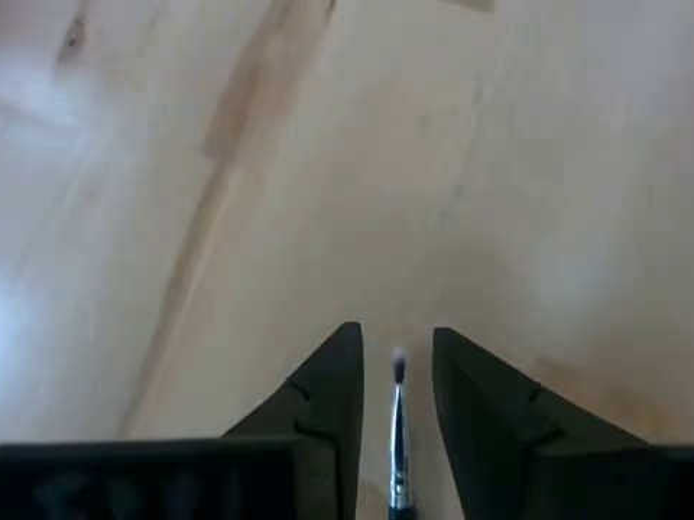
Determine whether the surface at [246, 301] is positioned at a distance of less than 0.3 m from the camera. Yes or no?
Yes.

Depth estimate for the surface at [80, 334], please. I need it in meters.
Approx. 0.146 m.

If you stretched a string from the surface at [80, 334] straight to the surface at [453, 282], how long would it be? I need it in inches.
Approx. 4.5 in.

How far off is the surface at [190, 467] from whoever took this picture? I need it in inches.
Approx. 1.4 in.

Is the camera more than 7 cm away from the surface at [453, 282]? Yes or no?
Yes.

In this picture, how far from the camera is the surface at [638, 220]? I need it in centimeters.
Approx. 11.2 cm.

